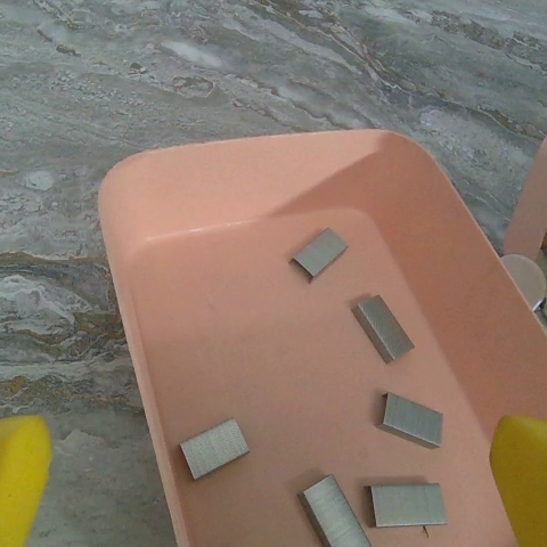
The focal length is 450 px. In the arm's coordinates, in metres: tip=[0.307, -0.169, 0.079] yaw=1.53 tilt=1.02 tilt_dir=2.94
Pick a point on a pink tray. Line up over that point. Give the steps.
Pink tray: at (242, 341)
Where the gripper would land: (222, 479)
Error right in the picture ≈ 0.005 m
Error up in the picture ≈ 0.048 m
Picture right, in the arm's axes = (cos(yaw), sin(yaw)) = (cos(1.53), sin(1.53)) = (0.041, 0.999)
Picture up, in the arm's axes = (-sin(yaw), cos(yaw)) = (-0.999, 0.041)
Move = error right × picture right + error up × picture up = 0.005 × (0.041, 0.999) + 0.048 × (-0.999, 0.041) = (-0.048, 0.007) m
New position = tip + move = (0.307, -0.169) + (-0.048, 0.007) = (0.259, -0.162) m
Distance to move = √((-0.048)² + 0.007²) = 0.049 m
Already lined up (within 0.02 m)? 0.049 ≥ 0.02, so no
